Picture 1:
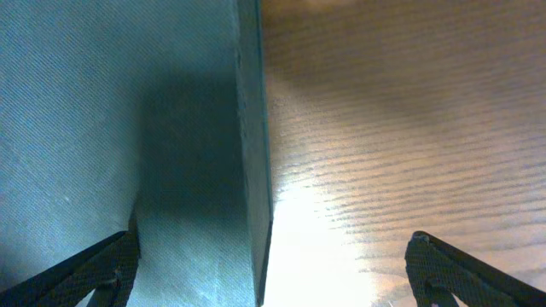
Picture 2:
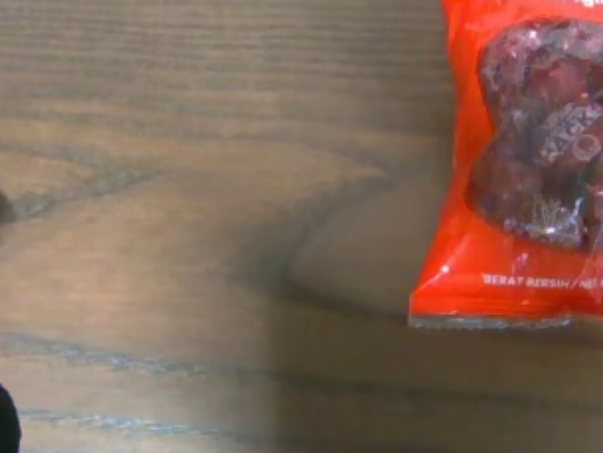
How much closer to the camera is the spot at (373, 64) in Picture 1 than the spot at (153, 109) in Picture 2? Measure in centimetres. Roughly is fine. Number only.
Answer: 6
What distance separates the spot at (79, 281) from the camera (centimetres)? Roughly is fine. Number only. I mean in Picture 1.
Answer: 6
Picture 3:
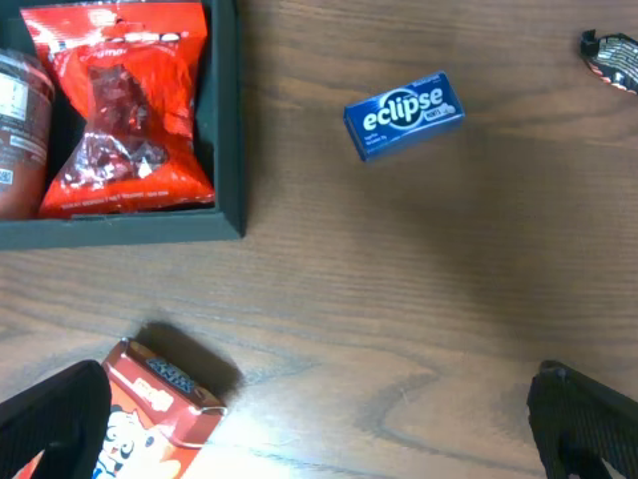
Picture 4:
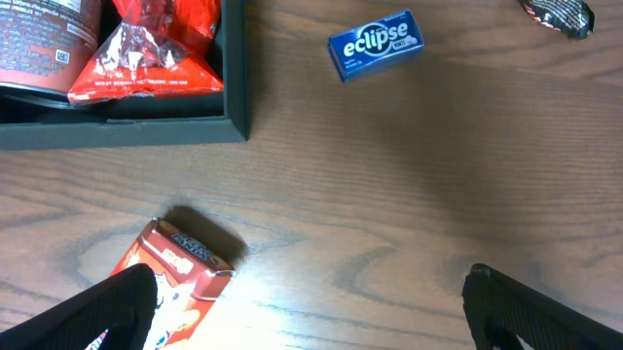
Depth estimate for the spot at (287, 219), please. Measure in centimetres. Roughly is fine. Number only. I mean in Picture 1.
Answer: 18
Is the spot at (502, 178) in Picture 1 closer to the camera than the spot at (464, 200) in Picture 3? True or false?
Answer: true
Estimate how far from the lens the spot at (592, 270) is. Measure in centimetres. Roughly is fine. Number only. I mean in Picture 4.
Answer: 29
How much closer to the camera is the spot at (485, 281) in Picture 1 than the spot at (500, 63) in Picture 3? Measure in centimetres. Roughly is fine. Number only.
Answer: 27
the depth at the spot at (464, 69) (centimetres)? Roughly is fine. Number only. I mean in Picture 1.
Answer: 16
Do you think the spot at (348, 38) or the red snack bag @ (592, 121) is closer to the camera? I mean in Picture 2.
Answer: red snack bag @ (592, 121)
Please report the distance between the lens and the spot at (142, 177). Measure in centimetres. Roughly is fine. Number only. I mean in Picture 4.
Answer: 27
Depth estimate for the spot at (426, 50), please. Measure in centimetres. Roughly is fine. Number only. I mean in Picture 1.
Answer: 16
